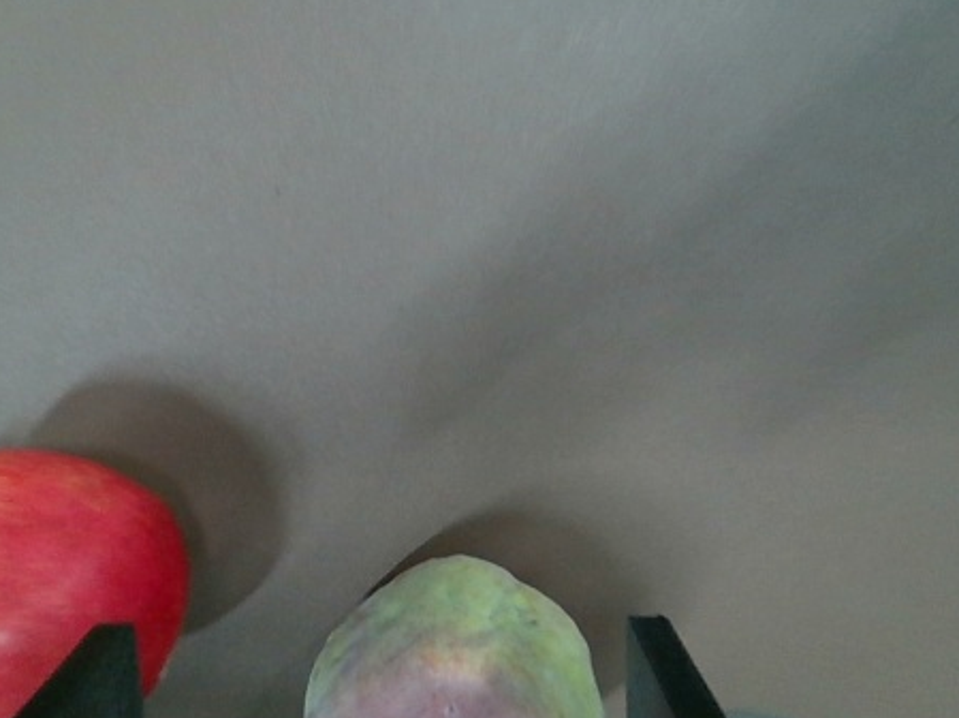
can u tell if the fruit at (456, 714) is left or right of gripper Right
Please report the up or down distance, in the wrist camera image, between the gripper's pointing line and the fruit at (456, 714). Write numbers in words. Down by two centimetres
